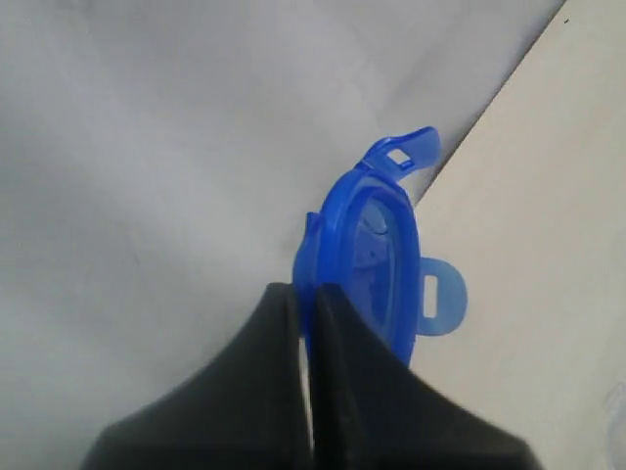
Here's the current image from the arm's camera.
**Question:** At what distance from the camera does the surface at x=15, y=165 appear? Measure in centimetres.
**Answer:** 34.6 centimetres

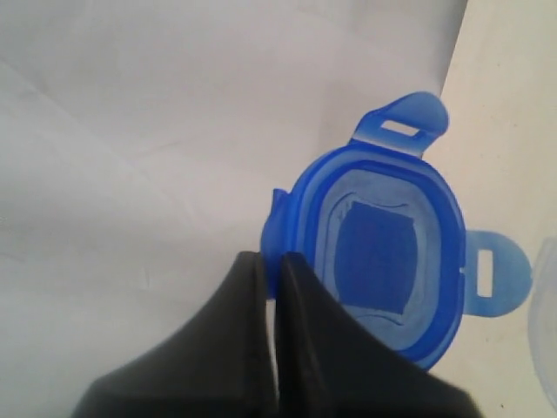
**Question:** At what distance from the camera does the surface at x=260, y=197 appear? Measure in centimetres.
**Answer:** 43.9 centimetres

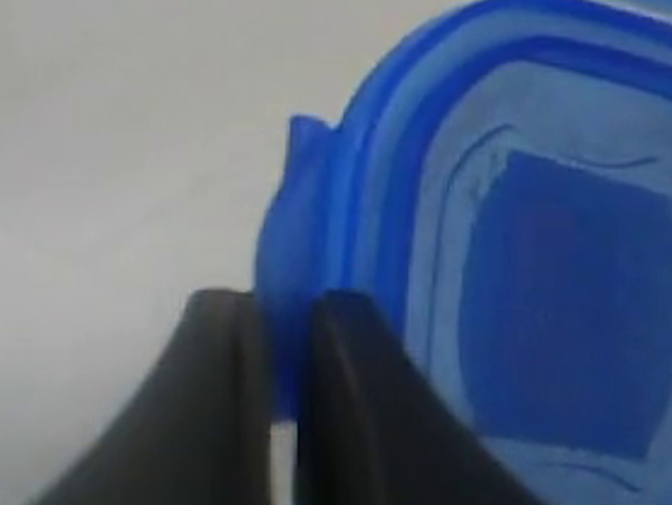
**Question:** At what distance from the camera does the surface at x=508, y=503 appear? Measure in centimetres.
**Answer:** 8.2 centimetres

